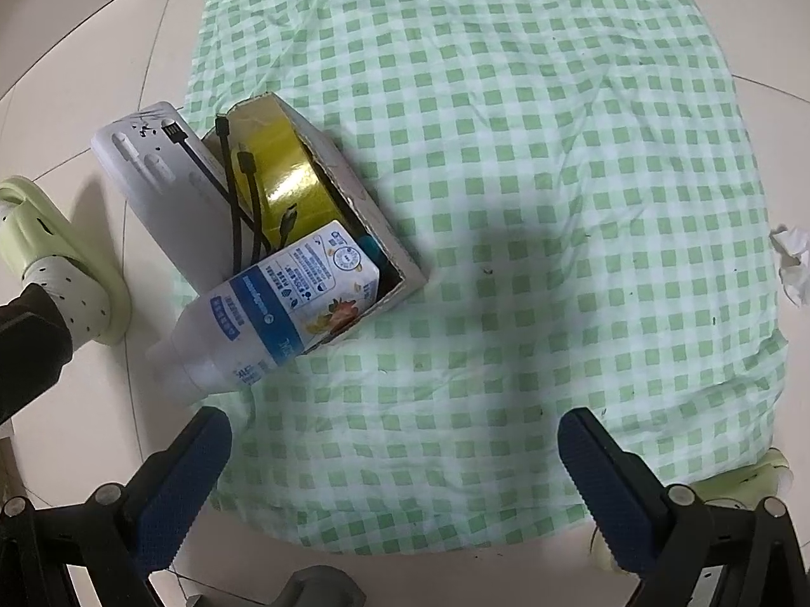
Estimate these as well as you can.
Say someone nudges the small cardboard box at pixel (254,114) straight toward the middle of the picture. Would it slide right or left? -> Right.
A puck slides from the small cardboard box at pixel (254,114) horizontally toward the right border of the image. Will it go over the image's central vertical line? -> Yes.
